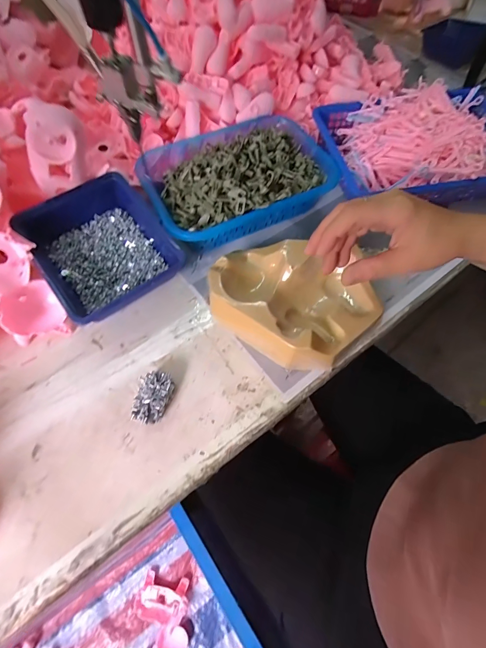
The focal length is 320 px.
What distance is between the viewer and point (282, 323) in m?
0.357

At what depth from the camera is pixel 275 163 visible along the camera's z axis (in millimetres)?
425

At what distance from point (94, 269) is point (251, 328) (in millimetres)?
218

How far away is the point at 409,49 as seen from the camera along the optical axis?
0.689 m

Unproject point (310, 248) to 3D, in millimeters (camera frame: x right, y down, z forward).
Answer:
(63, -70, 294)

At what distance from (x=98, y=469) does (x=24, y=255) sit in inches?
9.63

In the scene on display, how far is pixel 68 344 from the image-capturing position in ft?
1.237

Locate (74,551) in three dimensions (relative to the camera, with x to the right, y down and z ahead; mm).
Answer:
(-151, 204, 286)

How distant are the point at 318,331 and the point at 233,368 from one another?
0.107 metres

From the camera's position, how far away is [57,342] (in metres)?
0.376

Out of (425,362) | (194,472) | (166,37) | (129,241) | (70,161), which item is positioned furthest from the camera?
(425,362)

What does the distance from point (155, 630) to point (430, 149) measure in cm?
112.3

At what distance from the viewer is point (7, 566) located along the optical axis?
0.280m

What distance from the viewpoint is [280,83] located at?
0.517 metres

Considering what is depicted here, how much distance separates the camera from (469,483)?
262 millimetres

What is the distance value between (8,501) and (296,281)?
1.207ft

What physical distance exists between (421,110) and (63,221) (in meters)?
0.513

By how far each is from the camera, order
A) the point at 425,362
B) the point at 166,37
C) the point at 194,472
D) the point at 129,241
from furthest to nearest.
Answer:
the point at 425,362 → the point at 166,37 → the point at 129,241 → the point at 194,472

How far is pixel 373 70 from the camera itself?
0.560 m

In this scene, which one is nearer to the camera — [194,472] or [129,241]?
[194,472]

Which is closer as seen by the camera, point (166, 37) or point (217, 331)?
point (217, 331)

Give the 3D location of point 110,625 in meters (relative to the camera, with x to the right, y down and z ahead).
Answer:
(-0.324, 0.740, 0.783)

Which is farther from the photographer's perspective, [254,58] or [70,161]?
[254,58]
